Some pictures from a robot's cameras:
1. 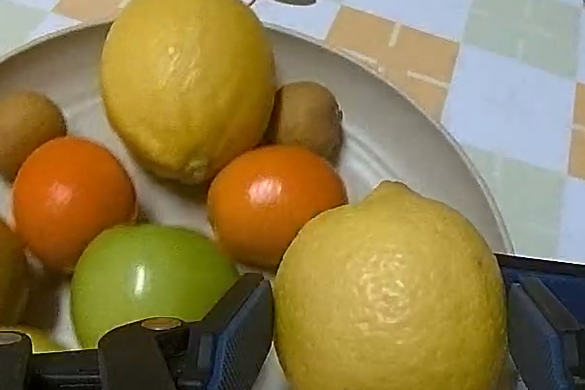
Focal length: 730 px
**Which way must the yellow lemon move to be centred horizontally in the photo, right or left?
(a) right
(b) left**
a

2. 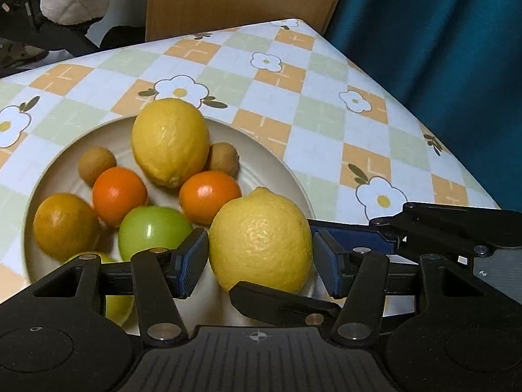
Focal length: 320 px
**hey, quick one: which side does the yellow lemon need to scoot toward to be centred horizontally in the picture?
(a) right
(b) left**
a

